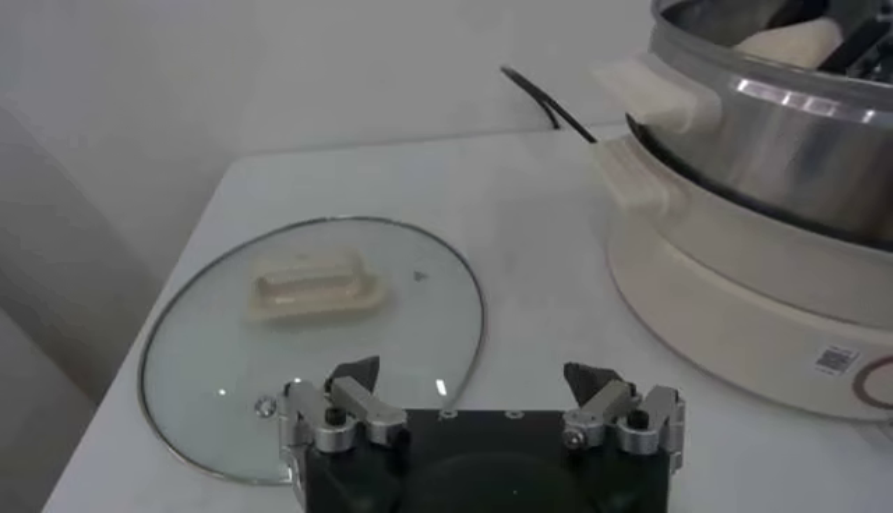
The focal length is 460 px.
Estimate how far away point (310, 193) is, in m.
0.558
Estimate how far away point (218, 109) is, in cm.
58.8
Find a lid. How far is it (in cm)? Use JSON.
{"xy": [339, 290], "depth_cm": 37.5}
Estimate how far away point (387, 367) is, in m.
0.360
